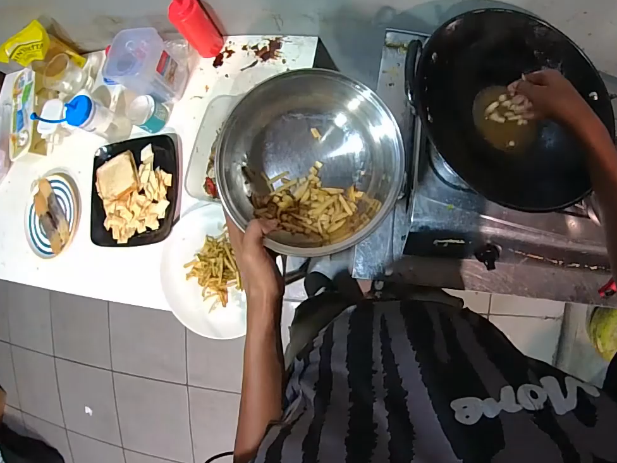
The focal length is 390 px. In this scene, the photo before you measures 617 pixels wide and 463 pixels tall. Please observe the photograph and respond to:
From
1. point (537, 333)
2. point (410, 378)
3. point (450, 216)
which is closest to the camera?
point (410, 378)

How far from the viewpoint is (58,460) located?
1.592 m

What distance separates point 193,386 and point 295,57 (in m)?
1.343

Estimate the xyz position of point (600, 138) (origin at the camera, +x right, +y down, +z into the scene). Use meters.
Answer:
(0.311, -0.115, 0.331)

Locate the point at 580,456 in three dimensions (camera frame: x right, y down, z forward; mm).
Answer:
(149, 124, 150)

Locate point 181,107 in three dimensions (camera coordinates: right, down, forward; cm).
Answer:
(-28.1, -27.1, 78.6)

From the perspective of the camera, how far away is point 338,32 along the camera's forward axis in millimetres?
720

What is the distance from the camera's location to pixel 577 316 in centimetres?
122.6

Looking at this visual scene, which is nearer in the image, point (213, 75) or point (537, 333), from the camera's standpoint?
point (213, 75)

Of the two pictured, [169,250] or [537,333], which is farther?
[537,333]

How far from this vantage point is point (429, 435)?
0.712 ft

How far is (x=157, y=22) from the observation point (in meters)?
0.729

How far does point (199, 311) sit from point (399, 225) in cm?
41.6

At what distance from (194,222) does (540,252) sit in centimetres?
63.9

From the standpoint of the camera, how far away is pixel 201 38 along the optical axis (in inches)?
28.16

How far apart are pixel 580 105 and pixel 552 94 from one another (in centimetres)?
3.6

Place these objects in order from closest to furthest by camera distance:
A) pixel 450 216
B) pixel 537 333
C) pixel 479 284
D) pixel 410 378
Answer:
pixel 410 378 → pixel 450 216 → pixel 479 284 → pixel 537 333

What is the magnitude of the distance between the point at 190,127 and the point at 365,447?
72.3cm

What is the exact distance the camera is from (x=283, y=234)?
524 mm

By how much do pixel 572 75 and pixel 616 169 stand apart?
26.1 centimetres

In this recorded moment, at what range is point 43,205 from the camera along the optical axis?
0.805 metres

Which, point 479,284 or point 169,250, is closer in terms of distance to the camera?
point 479,284

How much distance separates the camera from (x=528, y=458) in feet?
0.543
